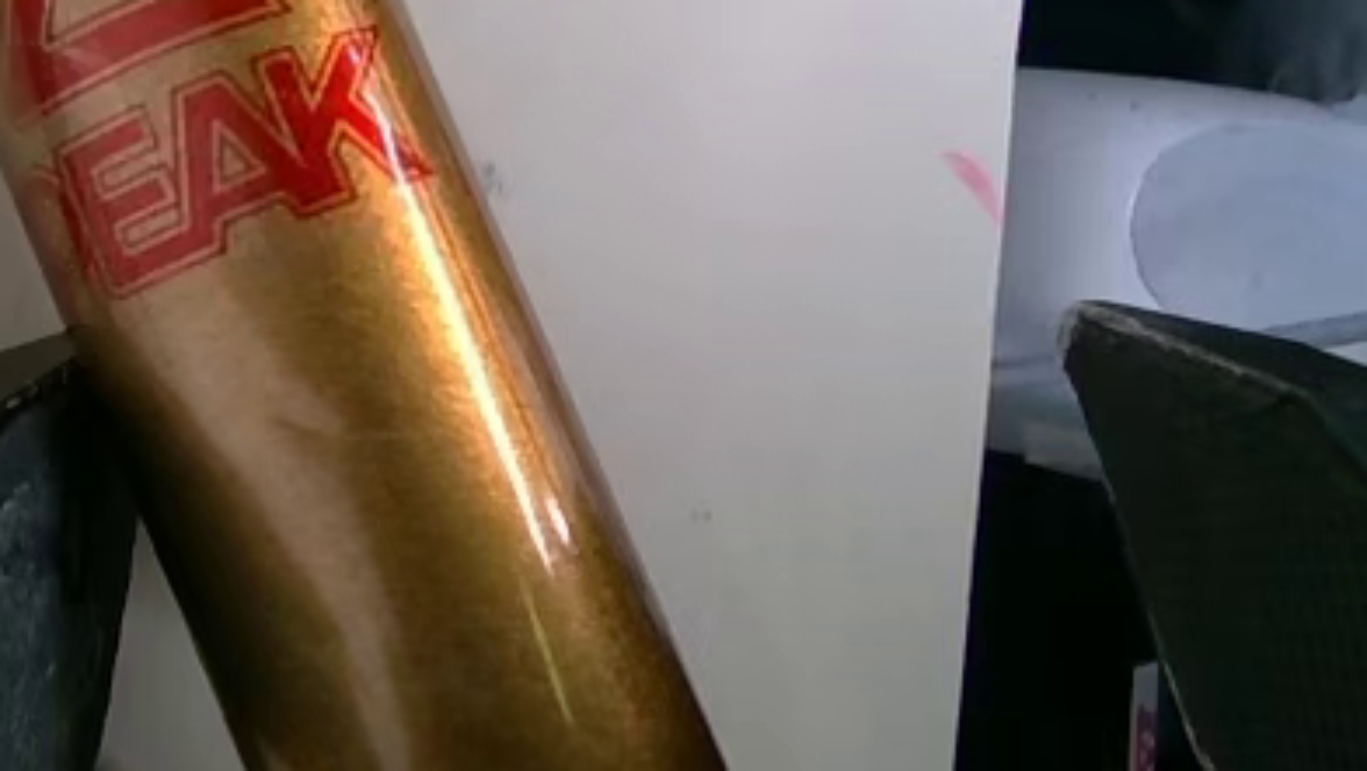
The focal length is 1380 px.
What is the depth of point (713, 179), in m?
0.132
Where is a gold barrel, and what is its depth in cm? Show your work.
Pixel: (476, 744)
Edge pixels: (57, 286), (445, 121)
Size in the image = sqrt((445 - 57)^2 + (286 - 121)^2) = 422 px
Actual size ≈ 2.6 cm
Distance from the camera = focal length * actual size / size in the image = 1380 * 2.6 / 422 = 8.5 cm
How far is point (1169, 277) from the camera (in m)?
0.304
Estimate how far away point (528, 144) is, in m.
0.122
